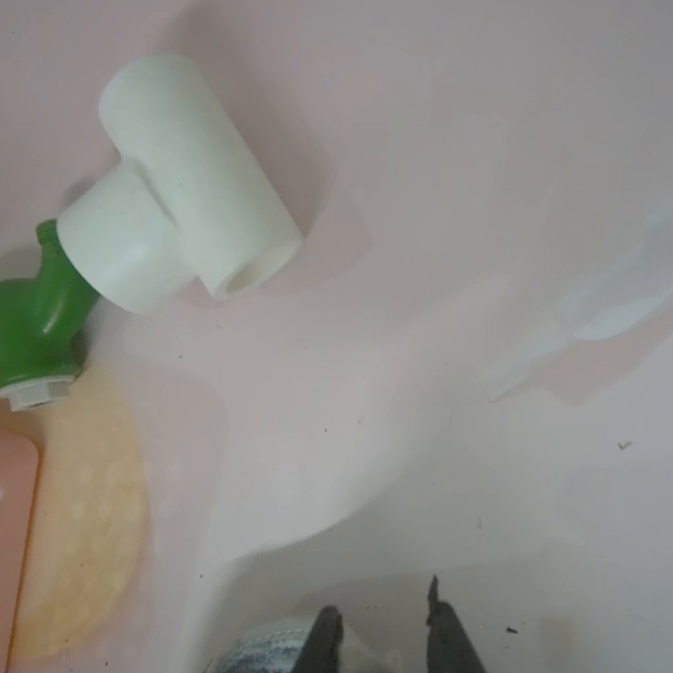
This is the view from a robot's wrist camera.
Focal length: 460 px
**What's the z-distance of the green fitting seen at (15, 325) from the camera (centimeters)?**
It's about 16.1 centimeters away.

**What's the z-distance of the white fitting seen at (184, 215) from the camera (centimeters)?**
It's about 13.3 centimeters away.

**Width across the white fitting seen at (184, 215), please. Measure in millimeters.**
Approximately 61 millimeters.

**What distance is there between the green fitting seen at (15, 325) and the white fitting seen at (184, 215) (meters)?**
approx 0.081 meters

